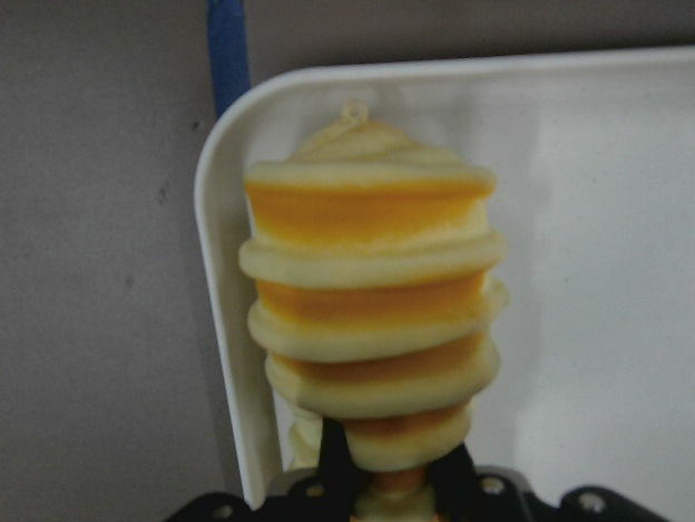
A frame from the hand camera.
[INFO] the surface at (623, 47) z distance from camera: 13.0 centimeters
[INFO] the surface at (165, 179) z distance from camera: 14.7 centimeters
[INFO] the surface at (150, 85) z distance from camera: 13.8 centimeters
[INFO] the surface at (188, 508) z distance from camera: 10.6 centimeters
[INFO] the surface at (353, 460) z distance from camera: 12.3 centimeters
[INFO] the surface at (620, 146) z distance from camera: 13.8 centimeters
